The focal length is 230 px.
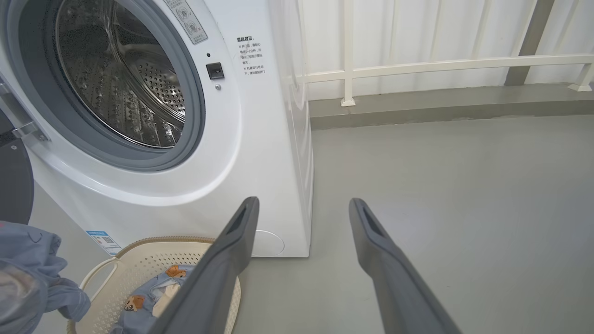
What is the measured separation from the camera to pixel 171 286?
51.2 cm

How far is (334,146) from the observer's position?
992 mm

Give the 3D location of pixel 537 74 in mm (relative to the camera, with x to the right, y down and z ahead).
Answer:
(1177, -443, 1053)

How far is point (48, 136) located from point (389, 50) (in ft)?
3.884

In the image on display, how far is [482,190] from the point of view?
665mm

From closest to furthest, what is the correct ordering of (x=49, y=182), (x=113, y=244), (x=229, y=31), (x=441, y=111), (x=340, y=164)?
(x=229, y=31) → (x=49, y=182) → (x=113, y=244) → (x=340, y=164) → (x=441, y=111)

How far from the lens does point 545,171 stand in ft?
2.260

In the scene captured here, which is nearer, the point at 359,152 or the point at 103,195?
the point at 103,195

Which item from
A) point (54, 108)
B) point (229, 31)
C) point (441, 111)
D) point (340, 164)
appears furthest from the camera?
point (441, 111)

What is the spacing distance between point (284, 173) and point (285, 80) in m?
0.152

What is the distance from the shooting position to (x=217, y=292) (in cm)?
6.0

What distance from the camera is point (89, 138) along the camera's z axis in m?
0.429

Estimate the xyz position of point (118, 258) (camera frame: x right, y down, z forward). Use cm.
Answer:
(-38.3, 20.0, 48.3)

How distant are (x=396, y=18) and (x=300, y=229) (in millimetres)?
967

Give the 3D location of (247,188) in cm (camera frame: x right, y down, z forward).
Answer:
(-9.1, 4.2, 42.7)

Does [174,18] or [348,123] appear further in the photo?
[348,123]

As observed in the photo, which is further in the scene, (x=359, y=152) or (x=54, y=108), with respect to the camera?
(x=359, y=152)

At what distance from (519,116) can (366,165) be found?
0.793 meters

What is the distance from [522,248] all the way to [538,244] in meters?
0.043

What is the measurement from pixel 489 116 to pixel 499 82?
0.857 ft

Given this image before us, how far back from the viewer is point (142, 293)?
0.499 meters

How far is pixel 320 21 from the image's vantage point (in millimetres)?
983

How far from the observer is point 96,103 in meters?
0.446
